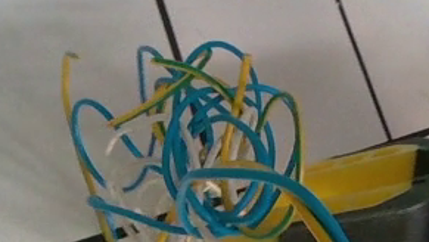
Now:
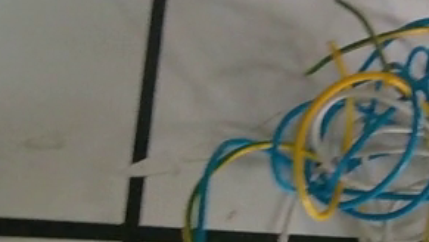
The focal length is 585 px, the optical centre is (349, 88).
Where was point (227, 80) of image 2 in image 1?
out of view
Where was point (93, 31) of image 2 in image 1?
out of view
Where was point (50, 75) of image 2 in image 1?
out of view
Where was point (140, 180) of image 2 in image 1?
out of view
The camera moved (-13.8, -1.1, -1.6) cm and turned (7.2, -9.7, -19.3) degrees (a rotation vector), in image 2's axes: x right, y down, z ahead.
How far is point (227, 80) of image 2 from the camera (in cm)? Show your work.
Match in image 1: out of view, so can't triangulate
Depth by eye ≈ 15.7 cm
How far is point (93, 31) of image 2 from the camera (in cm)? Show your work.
Match in image 1: out of view, so can't triangulate
Depth by eye ≈ 13.8 cm
